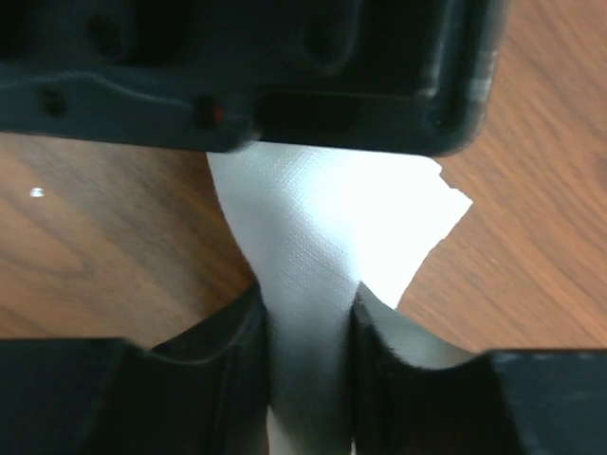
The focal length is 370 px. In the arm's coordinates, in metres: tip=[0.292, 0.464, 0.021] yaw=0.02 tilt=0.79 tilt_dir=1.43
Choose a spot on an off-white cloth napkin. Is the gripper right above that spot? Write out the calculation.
Off-white cloth napkin: pixel (325, 220)
Where the gripper would land: (307, 278)
Error right in the picture ~ 0.000 m
Error up in the picture ~ 0.025 m
Picture right, in the arm's axes = (cos(yaw), sin(yaw)) = (cos(0.02), sin(0.02)) = (1.000, 0.020)
Picture up, in the arm's axes = (-sin(yaw), cos(yaw)) = (-0.020, 1.000)
Move = error right * picture right + error up * picture up = 0.000 * (1.000, 0.020) + 0.025 * (-0.020, 1.000) = (-0.001, 0.025) m
Goal = tip + move = (0.292, 0.464) + (-0.001, 0.025) = (0.291, 0.489) m
Distance to move = sqrt((-0.001)**2 + 0.025**2) = 0.025 m
Lined up (within 0.02 m)? 0.025 >= 0.02, so no
